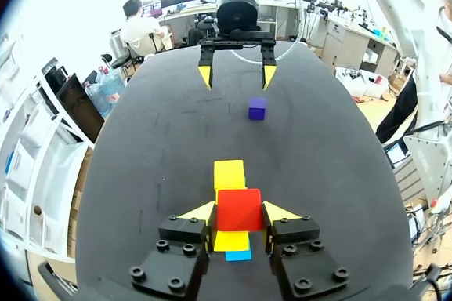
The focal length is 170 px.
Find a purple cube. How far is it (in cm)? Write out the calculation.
Location: (256, 103)
Edges: (256, 119), (258, 98)
Size in the image = √((258 - 256)² + (119 - 98)²) = 21 px
Real size ≈ 4.1 cm
Depth = focal length × real size / size in the image = 170 × 4.1 / 21 = 33.2 cm
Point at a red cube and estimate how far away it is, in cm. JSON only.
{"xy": [239, 206], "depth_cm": 10.8}
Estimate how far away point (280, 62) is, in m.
0.468
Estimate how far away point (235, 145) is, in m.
0.292
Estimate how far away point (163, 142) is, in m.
0.300
